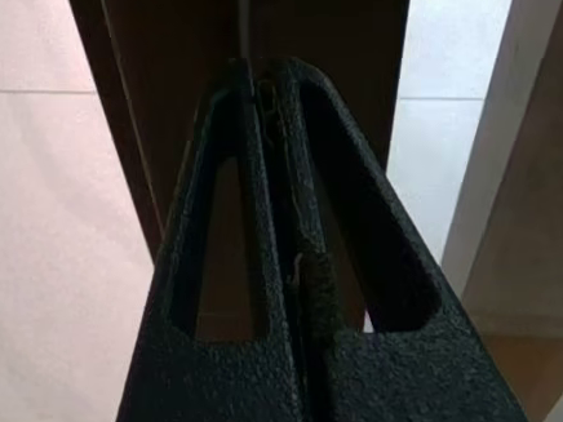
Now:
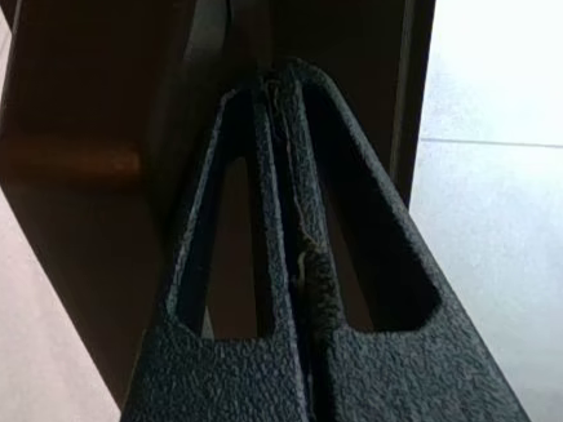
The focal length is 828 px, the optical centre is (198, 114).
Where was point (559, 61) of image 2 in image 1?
[464, 18]
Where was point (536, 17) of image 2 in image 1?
out of view
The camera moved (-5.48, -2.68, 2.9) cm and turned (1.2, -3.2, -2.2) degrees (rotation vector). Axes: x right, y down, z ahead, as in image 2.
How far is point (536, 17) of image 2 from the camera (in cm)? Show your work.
Same point in image 1: out of view, so can't triangulate
Estimated depth ≈ 138.6 cm
